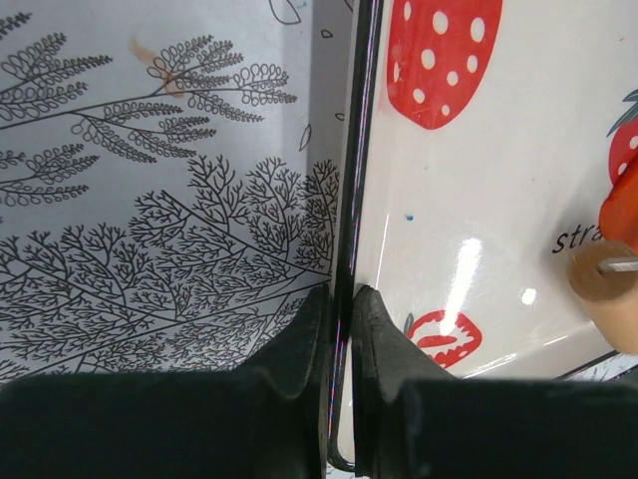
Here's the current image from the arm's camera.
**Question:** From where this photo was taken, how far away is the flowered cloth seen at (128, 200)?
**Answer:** 0.107 meters

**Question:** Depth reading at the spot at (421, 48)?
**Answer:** 0.117 meters

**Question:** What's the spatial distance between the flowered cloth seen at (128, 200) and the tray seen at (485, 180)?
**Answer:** 0.119 meters

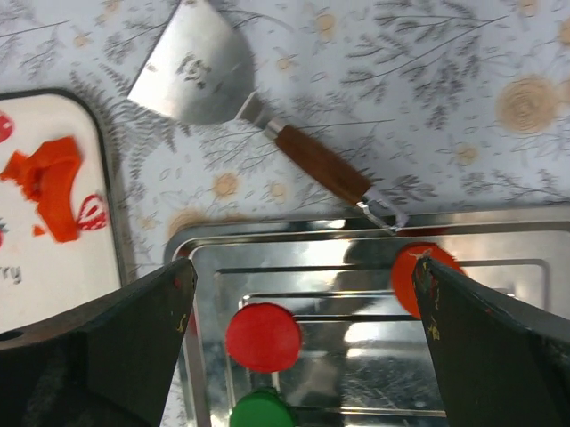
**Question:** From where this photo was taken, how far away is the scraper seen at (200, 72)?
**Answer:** 0.298 meters

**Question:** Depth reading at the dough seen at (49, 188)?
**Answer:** 0.349 meters

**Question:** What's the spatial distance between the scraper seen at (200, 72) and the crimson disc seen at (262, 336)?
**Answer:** 0.219 meters

